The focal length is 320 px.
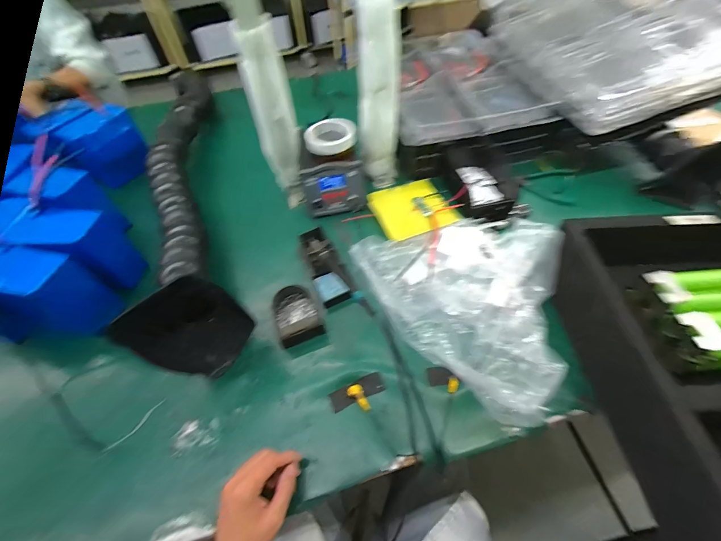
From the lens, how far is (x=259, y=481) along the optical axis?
14.99 inches

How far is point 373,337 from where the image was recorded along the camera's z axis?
556 millimetres

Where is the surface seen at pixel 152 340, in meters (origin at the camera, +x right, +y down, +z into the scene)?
(-0.327, 0.110, 0.507)

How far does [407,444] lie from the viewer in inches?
17.15

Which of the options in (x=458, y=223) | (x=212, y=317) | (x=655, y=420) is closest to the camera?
(x=655, y=420)

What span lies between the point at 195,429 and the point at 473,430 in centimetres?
40.4

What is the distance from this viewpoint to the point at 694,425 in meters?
0.329

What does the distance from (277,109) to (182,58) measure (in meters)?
1.963

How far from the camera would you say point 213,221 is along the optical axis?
3.467 feet

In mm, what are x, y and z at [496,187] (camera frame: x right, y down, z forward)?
(308, -188, 727)

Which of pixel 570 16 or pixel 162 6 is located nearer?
pixel 570 16

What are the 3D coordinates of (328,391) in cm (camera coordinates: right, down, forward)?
(-4.9, 18.7, 49.6)

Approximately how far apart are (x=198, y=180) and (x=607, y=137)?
1.035m

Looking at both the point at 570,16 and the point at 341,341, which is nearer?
the point at 341,341

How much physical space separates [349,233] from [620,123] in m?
0.605

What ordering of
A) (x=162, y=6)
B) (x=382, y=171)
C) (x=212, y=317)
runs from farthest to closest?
(x=162, y=6)
(x=382, y=171)
(x=212, y=317)

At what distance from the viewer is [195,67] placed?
2.045 m

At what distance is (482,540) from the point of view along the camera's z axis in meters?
0.547

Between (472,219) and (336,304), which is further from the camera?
(472,219)

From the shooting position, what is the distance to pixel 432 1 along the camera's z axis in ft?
7.067

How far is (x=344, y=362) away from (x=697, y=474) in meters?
0.423

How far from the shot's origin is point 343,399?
481 mm

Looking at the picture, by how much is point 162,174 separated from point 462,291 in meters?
0.626
